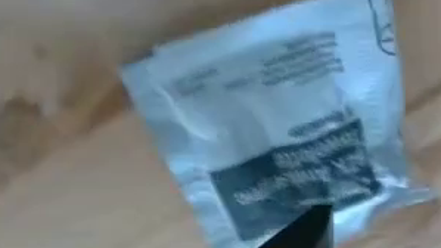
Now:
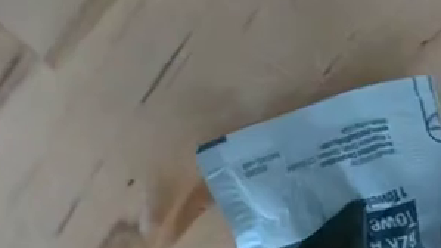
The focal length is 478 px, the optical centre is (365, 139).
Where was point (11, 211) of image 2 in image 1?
out of view
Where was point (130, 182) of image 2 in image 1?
[35, 59]
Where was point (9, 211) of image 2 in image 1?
out of view
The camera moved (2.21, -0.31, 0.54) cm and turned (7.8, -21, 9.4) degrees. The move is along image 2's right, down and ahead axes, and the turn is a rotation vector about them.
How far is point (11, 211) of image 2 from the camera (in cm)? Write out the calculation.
In image 1: out of view, so can't triangulate
Estimated depth ≈ 9.7 cm
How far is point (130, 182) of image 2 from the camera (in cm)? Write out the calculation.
In image 1: (35, 59)
Lens distortion: small
With the camera's turn undone = (35, 59) rotated by (-7.8, 21, -9.4) degrees = (248, 165)
Parallax in x = 248 − 130 = 118 px
Pixels from centre = 248 − 365 = -117 px
Depth = (focal length × move right − pixels from centre × move ahead) / parallax = (478 × 2.21 − (-117) × 0.54) / 118 = (1056.38 − (-63.18)) / 118 = 1119.56 / 118 = 9.5 cm
